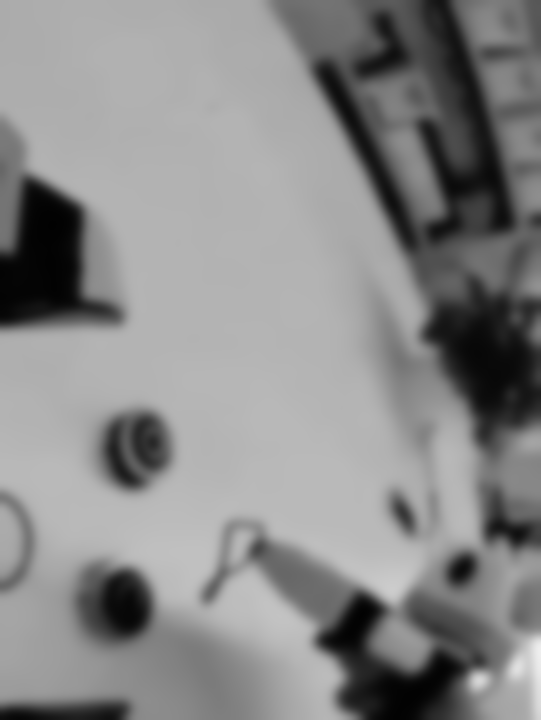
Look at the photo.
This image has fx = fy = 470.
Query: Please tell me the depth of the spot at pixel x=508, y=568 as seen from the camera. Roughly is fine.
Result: approximately 24 cm
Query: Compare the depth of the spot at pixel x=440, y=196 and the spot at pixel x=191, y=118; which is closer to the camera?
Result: the spot at pixel x=191, y=118
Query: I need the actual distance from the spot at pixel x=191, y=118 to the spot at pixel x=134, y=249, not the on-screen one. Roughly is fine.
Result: approximately 20 cm
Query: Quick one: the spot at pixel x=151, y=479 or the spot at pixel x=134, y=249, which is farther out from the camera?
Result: the spot at pixel x=134, y=249
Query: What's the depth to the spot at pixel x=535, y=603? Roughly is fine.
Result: approximately 22 cm
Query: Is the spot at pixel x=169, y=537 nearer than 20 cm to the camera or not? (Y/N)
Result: N
